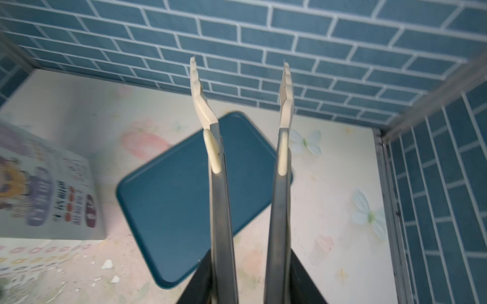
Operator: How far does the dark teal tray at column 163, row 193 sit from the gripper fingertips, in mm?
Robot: approx 390 mm
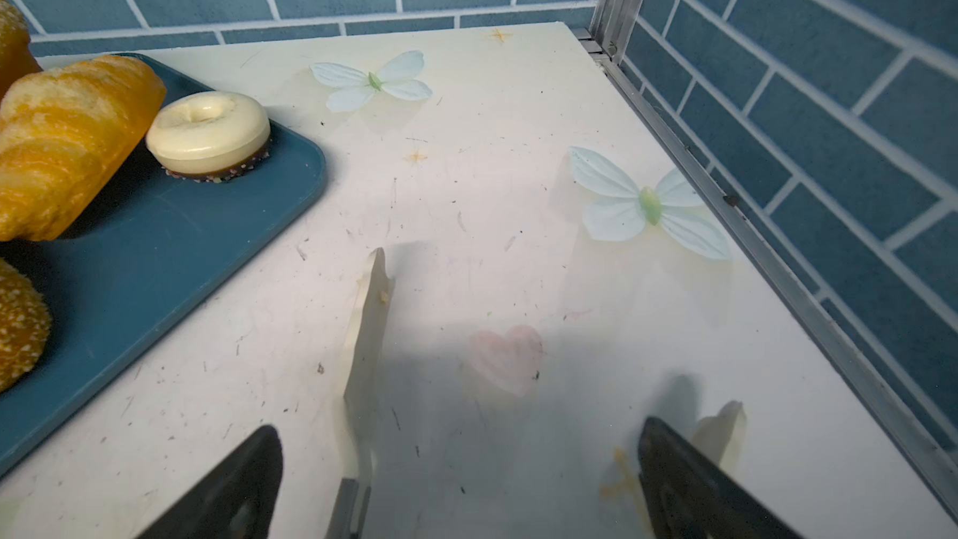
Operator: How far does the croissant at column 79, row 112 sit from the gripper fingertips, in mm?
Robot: approx 243 mm
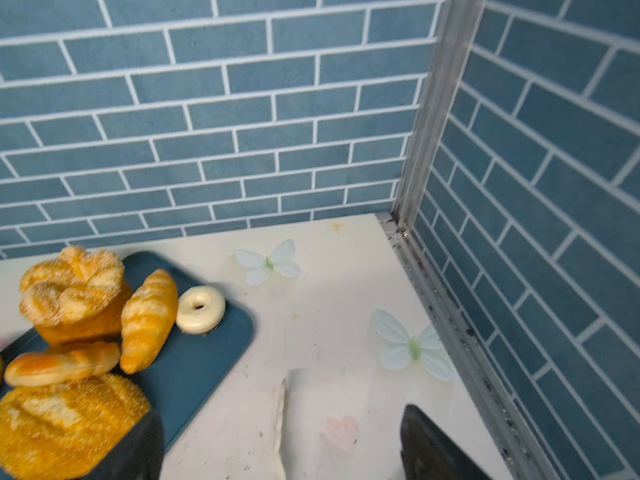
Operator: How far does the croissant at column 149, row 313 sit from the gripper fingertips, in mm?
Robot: approx 315 mm
